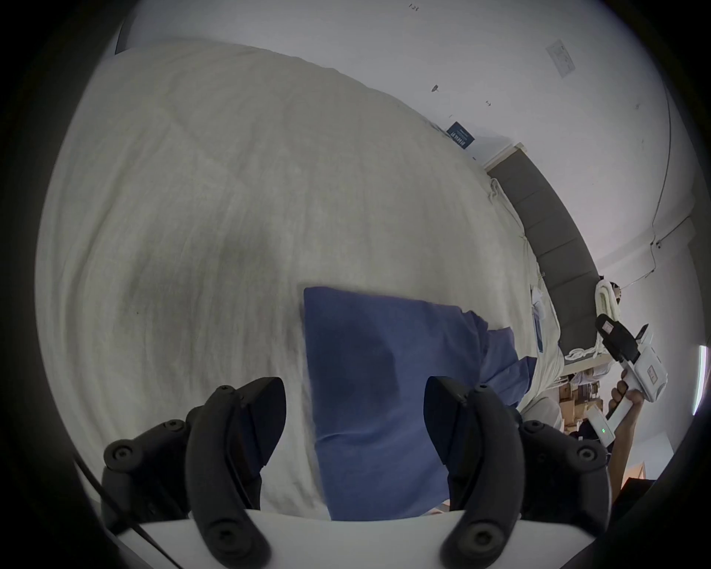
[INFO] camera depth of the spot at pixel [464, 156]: 0.805 m
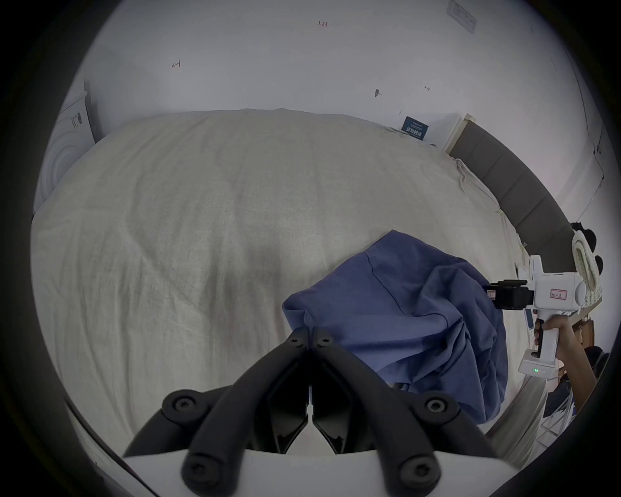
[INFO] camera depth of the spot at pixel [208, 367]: 0.145 m
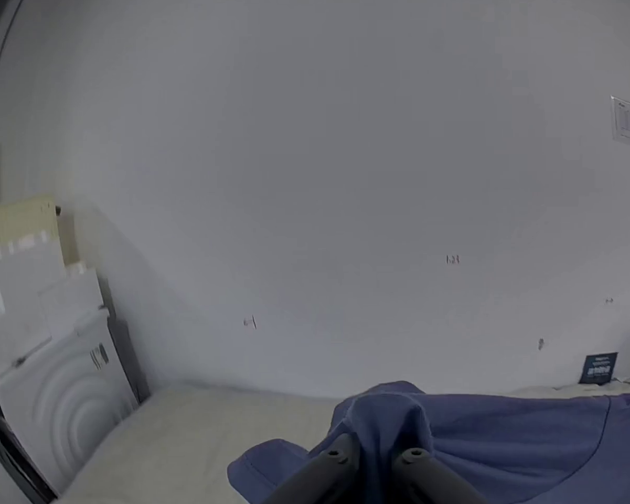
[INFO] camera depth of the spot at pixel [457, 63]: 0.682 m
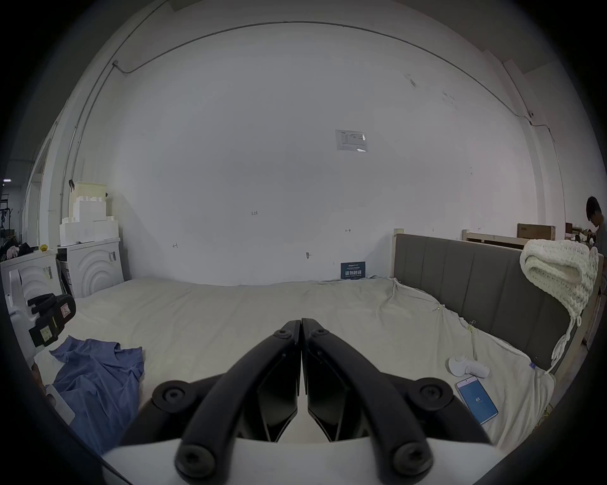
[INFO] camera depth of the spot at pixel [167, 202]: 1.086 m
